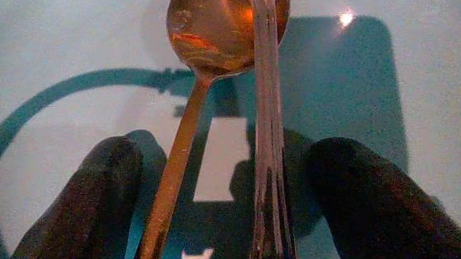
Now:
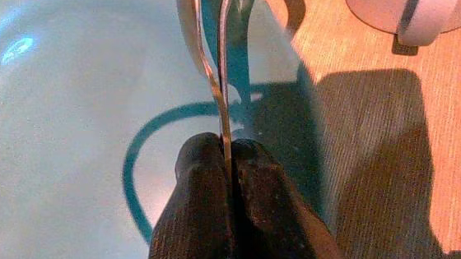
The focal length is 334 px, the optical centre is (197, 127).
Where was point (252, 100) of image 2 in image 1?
moved
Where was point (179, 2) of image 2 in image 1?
moved
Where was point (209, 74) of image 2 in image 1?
moved
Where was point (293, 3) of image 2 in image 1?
out of view
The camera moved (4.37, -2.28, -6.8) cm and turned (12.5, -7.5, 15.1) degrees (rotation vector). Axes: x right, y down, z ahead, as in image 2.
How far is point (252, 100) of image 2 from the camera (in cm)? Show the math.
In image 1: it moved, so can't triangulate
Estimated depth ≈ 10.6 cm
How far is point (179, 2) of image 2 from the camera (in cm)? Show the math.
In image 1: it moved, so can't triangulate
Estimated depth ≈ 10.2 cm
